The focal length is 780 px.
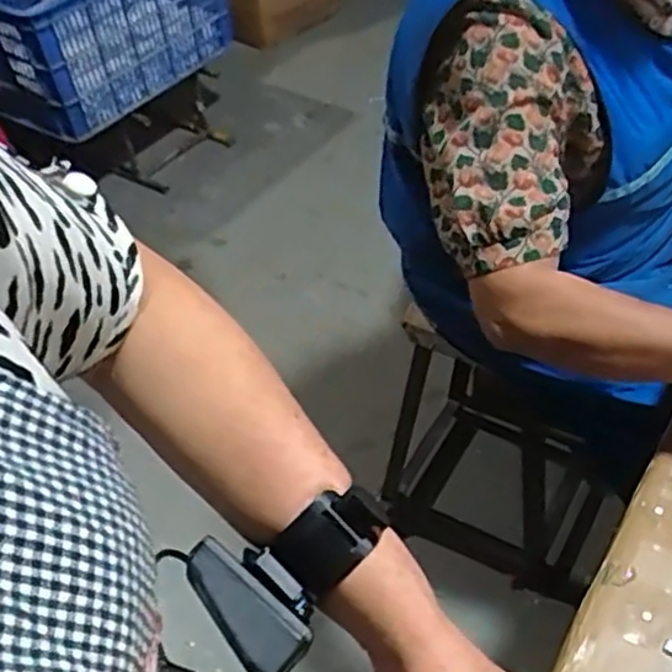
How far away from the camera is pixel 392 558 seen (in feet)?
1.18

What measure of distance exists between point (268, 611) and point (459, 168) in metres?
0.41

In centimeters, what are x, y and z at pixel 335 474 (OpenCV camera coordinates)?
(0.0, 6.6, 37.1)

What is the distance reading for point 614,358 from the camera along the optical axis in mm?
588

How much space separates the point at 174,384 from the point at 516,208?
1.176 feet

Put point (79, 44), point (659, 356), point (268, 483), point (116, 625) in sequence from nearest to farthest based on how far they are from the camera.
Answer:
1. point (116, 625)
2. point (268, 483)
3. point (659, 356)
4. point (79, 44)

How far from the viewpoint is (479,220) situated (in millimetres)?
637

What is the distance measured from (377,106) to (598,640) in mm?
2099

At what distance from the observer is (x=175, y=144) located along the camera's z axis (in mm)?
2401

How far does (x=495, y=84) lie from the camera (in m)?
0.63

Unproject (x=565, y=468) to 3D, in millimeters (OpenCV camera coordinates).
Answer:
(460, 265, 1515)

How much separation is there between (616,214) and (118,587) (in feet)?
2.28

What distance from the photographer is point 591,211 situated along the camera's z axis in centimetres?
76.1

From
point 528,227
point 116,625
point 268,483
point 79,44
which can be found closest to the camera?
point 116,625

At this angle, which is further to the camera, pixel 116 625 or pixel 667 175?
pixel 667 175

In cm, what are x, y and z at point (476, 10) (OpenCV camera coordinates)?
(11.6, -26.7, 63.9)

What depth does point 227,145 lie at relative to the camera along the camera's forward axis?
2361 mm

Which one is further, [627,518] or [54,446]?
[627,518]

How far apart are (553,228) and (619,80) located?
211 mm

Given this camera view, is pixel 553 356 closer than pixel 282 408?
No

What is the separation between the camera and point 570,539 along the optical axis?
4.387 ft

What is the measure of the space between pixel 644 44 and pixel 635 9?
44 mm

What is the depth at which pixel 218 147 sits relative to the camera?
236.2cm
